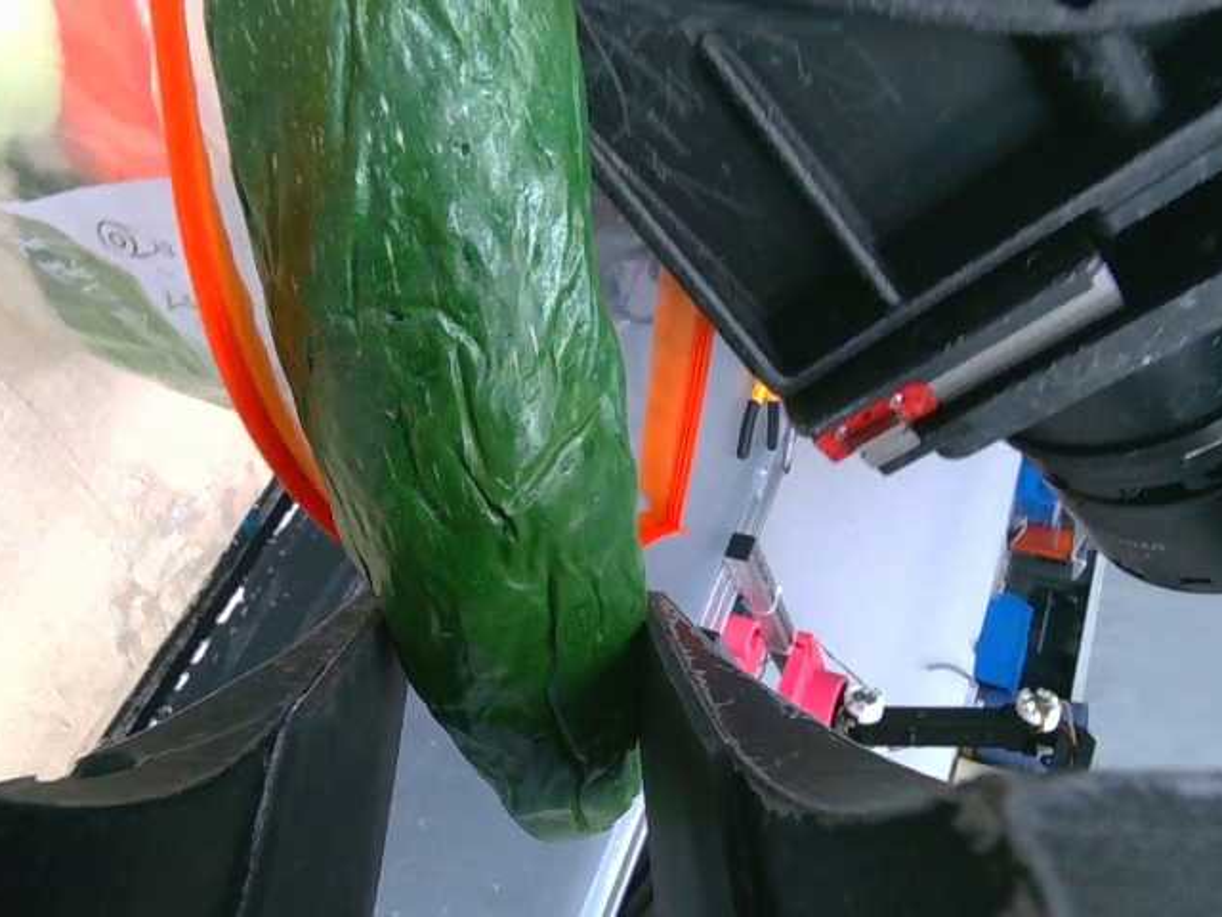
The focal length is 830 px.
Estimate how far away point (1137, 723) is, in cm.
243.6
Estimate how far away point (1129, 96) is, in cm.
11.0
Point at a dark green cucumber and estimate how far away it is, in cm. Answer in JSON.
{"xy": [403, 109], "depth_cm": 8.2}
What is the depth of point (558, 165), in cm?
9.1
